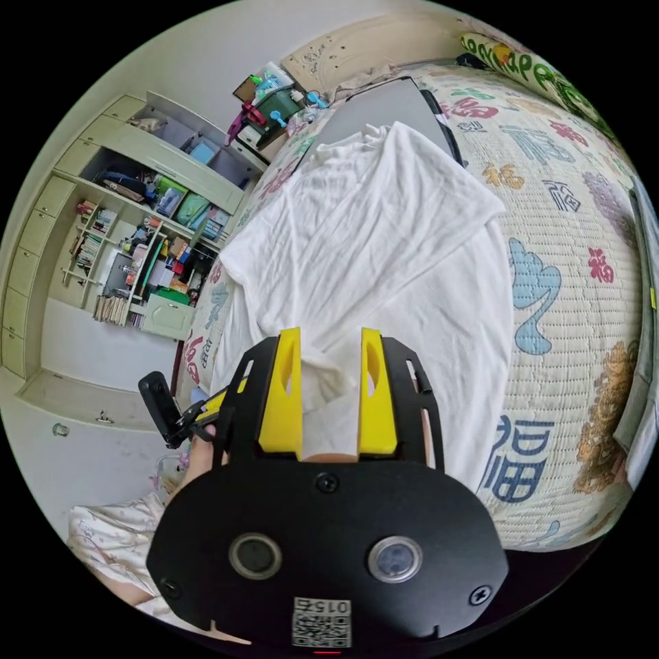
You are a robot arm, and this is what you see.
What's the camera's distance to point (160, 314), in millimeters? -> Depth: 2266 mm.
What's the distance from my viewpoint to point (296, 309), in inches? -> Estimated at 15.0 in.
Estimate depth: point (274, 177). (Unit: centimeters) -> 90.0 cm, roughly.
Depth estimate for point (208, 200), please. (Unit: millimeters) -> Approximately 2340 mm.
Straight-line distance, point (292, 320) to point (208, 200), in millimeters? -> Straight line: 3526 mm.
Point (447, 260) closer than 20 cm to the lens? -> no
